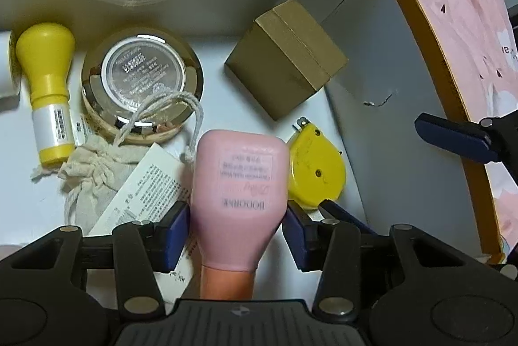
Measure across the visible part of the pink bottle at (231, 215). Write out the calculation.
True size ≈ 3.8 cm
Edge pixels: (190, 211), (281, 221)
Apparent size = √((281 - 190)² + (221 - 211)²) = 92 px
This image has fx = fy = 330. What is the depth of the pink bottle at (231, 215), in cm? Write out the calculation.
Depth = focal length × true size / apparent size = 330 × 3.8 / 92 = 13.6 cm
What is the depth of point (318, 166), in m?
0.221
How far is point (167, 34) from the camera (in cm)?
20.0
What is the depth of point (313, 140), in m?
0.226
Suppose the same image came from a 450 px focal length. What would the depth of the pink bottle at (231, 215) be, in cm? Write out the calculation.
Depth = focal length × true size / apparent size = 450 × 3.8 / 92 = 18.6 cm
